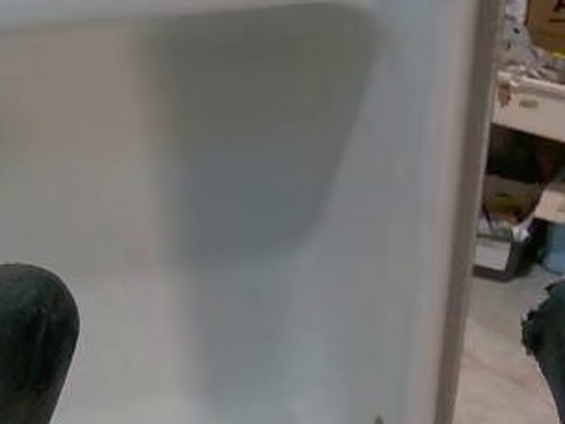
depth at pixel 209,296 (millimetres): 281
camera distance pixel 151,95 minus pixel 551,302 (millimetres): 133
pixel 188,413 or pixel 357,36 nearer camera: pixel 357,36
